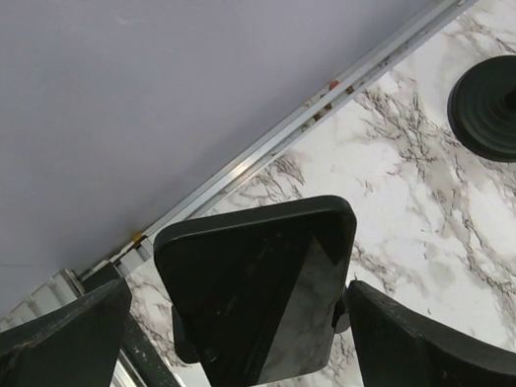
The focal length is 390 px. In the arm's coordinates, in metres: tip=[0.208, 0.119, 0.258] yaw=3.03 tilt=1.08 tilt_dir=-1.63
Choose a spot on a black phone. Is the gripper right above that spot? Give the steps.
Black phone: pixel (255, 276)
Spot straight below the gripper: (237, 290)
Gap right in the picture: about 0.008 m
Gap up in the picture: about 0.005 m
Picture right, in the arm's axes = (cos(yaw), sin(yaw)) = (cos(3.03), sin(3.03)) = (-0.994, 0.111)
Picture up, in the arm's axes = (-sin(yaw), cos(yaw)) = (-0.111, -0.994)
Move = gap right * picture right + gap up * picture up = 0.008 * (-0.994, 0.111) + 0.005 * (-0.111, -0.994) = (-0.009, -0.004) m
Target = tip + move = (0.208, 0.119) + (-0.009, -0.004) = (0.199, 0.115) m
Length of the move = sqrt((-0.009)^2 + (-0.004)^2) = 0.010 m
Lined up (within 0.02 m)? 0.010 < 0.02, so yes
